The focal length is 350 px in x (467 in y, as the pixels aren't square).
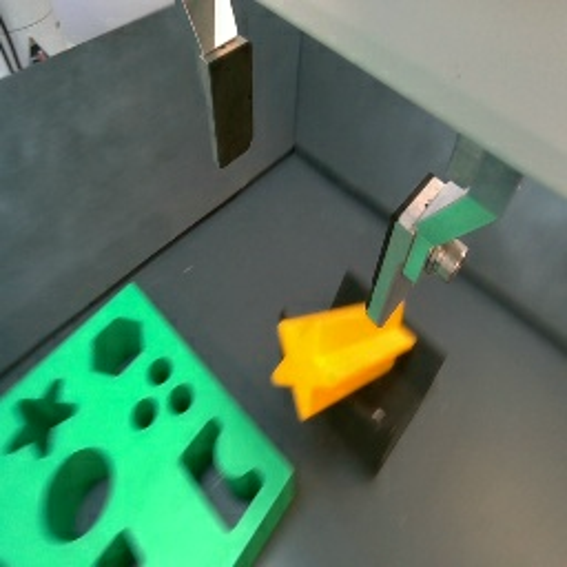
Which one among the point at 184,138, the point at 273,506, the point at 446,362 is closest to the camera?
the point at 273,506

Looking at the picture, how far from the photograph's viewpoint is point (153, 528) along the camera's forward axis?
25.2 cm

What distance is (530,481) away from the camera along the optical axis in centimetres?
30.2

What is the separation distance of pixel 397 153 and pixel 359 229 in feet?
0.300

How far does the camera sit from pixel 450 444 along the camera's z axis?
12.68 inches

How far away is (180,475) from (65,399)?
0.124 meters

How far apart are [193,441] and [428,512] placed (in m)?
0.205

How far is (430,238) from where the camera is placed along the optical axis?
101mm

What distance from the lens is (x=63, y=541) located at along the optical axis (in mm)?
257

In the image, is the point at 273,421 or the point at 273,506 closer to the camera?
the point at 273,506

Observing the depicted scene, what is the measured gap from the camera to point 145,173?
1.471 ft

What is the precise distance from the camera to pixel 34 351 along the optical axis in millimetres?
393

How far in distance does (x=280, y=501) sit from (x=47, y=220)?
34.8 cm

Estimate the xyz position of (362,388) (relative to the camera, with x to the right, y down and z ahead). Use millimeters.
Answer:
(85, 77, 346)

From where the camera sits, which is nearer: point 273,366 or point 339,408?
point 339,408

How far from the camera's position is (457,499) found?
298 mm

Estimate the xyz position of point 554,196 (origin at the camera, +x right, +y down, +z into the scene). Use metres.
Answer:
(0.301, -0.073, 0.372)

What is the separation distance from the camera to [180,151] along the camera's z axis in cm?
47.0

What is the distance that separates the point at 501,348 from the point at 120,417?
1.261 ft

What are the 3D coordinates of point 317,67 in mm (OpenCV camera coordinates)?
(64, -257, 542)

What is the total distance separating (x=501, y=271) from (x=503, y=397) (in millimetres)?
115

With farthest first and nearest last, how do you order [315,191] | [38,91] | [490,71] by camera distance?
[315,191], [38,91], [490,71]

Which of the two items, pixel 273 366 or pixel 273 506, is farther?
pixel 273 366
